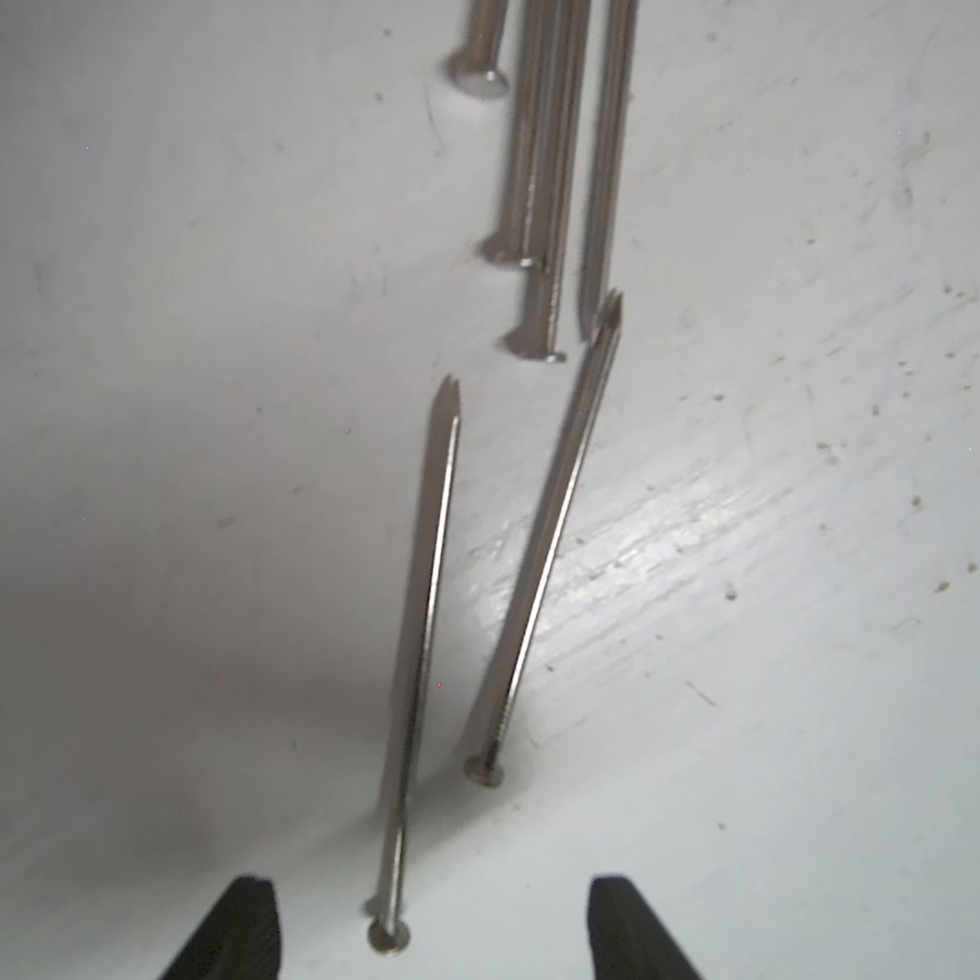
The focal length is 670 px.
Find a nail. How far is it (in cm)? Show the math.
Position in the image: (592, 375)
Opposite edges: (478, 781), (607, 296)
Size in the image = sqrt((607 - 478)^2 + (781 - 296)^2) = 502 px
Actual size ≈ 7.5 cm
Distance = focal length * actual size / size in the image = 670 * 7.5 / 502 = 10.0 cm
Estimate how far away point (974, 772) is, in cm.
13.5
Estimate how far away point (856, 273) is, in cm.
10.6
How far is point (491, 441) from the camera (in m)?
0.101
